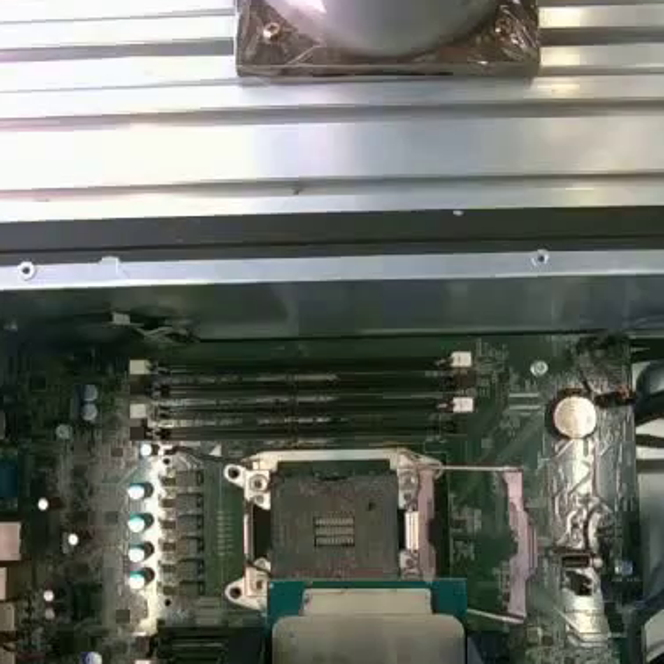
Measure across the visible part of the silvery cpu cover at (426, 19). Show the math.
True span ~ 15.4 cm
Edges: (239, 19), (536, 19)
Span in pixels = 536 - 239 = 297 px
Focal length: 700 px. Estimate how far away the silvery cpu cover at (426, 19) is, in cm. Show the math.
Depth = focal length * true span / span in pixels = 700 * 15.4 / 297 = 36.3 cm
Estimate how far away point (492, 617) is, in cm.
32.2
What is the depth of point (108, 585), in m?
0.327
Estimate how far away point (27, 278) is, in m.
0.188
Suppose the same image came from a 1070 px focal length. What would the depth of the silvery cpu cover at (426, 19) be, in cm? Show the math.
Depth = focal length * true span / span in pixels = 1070 * 15.4 / 297 = 55.5 cm
